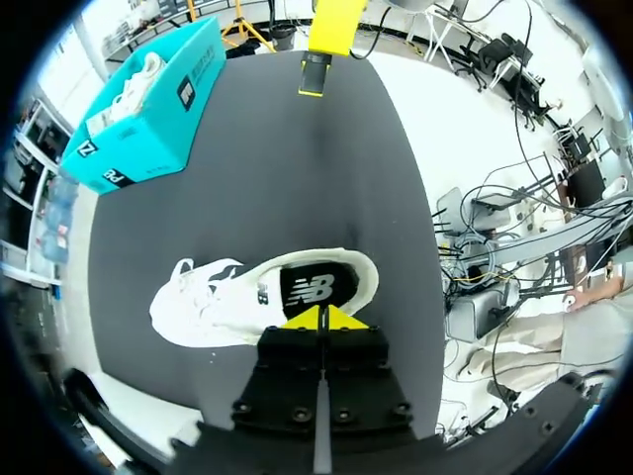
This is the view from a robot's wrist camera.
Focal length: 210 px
Taking the point at [374, 253] as the closer one, how much farther is the point at [431, 135]? -> 42.1in
I want to know how far the shoe near [219, 298] is from the camera. -> 7.1in
What is the range offset of the point at [459, 198] behind the point at [188, 209]? -> 21.6in
Work out how far the point at [468, 301] is from the camera's viewpoint. -> 29.6in
